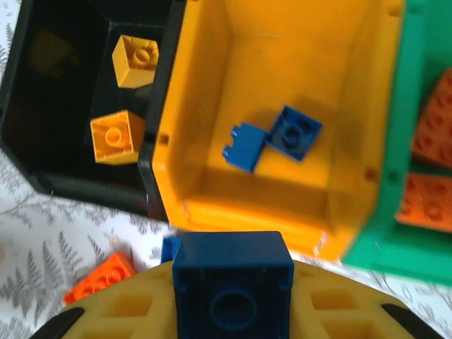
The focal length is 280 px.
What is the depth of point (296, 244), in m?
0.183
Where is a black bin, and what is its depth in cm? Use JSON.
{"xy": [60, 85], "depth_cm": 22.0}
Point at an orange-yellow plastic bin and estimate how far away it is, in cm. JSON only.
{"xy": [253, 56], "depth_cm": 23.2}
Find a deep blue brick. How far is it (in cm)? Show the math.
Position in the image: (242, 155)
Opposite edges: (236, 165), (253, 126)
Apparent size = sqrt((253 - 236)^2 + (165 - 126)^2) = 43 px
Real size: about 3.0 cm
Depth = focal length * real size / apparent size = 280 * 3.0 / 43 = 19.5 cm
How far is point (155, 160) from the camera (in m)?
0.159
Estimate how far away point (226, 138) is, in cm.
23.0
